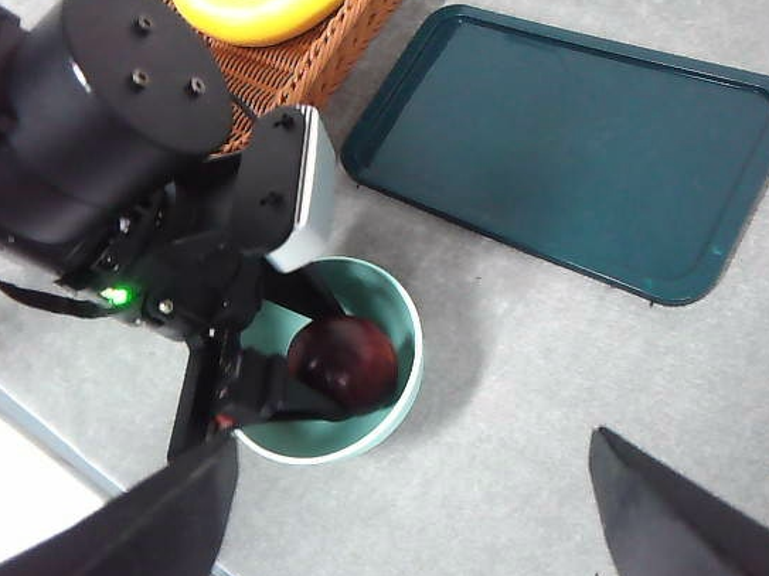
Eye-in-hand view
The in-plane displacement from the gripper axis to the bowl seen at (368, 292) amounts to 2.6 centimeters to the left and 5.9 centimeters down.
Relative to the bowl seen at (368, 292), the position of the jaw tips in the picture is lower.
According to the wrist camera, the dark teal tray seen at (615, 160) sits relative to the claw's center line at 0.6 centimeters up.
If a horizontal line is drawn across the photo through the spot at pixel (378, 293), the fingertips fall below it.
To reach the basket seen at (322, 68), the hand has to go left.
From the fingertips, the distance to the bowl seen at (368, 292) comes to 25.1 centimeters.
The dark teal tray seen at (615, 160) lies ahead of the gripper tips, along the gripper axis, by 30.5 centimeters.
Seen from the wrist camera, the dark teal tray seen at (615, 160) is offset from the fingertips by 12.8 centimeters to the right.
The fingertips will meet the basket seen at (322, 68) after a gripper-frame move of 6.2 centimeters to the left, 5.9 centimeters up and 35.8 centimeters forward.
